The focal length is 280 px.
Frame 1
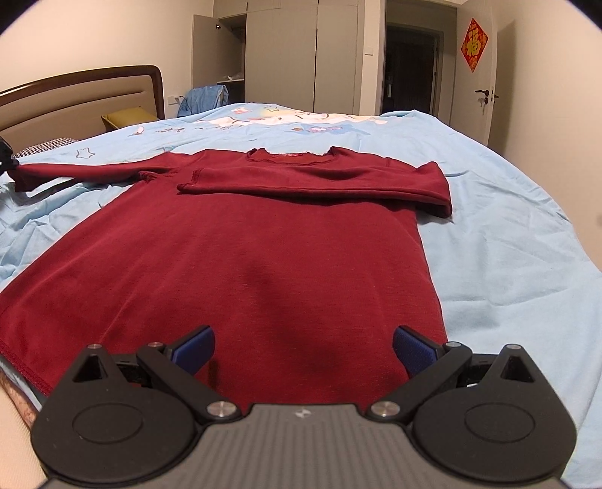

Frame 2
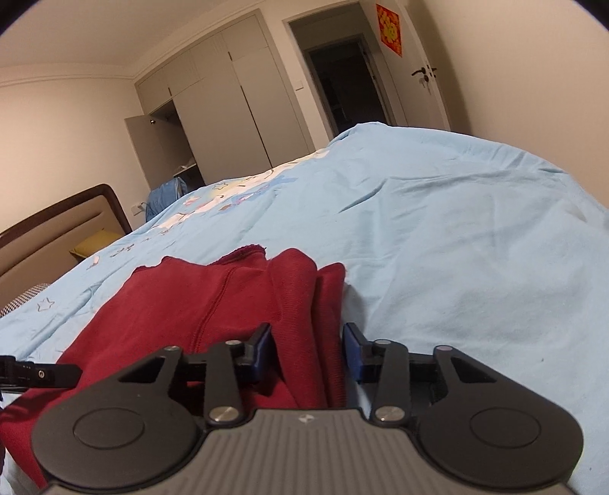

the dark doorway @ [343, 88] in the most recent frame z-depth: 140.6 inches.
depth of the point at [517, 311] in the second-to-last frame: 7.0 inches.
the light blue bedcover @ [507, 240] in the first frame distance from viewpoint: 9.8 inches.
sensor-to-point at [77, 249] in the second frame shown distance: 57.8 inches.
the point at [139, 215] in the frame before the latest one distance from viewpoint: 11.1 inches.
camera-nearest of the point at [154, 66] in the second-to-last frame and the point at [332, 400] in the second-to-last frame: The point at [332, 400] in the second-to-last frame.
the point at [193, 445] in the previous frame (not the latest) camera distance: 1.8 inches.
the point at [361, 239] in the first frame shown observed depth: 9.2 inches.
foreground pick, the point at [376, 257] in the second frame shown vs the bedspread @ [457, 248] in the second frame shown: The bedspread @ [457, 248] in the second frame shown.
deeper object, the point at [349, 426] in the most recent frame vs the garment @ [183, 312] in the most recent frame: The garment @ [183, 312] in the most recent frame.
